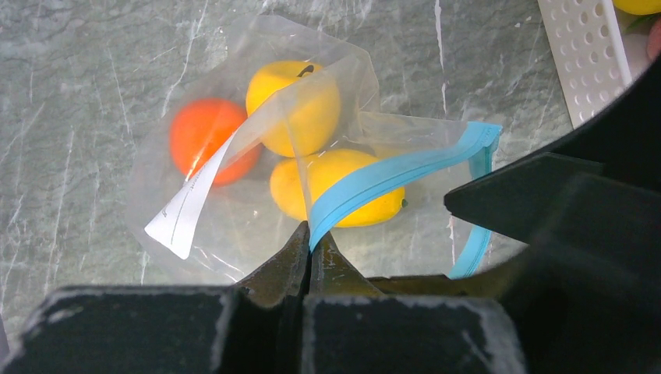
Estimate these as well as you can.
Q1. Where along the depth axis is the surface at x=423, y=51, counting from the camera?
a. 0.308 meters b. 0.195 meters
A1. a

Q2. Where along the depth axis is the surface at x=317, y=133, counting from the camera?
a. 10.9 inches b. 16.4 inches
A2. a

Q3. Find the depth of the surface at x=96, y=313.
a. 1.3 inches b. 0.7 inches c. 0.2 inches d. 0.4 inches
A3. a

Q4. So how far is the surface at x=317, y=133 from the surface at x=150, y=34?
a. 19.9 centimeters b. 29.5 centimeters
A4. a

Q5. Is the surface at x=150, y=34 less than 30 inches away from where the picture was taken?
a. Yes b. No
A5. a

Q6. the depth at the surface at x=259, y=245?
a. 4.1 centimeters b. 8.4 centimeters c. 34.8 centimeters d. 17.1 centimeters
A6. c

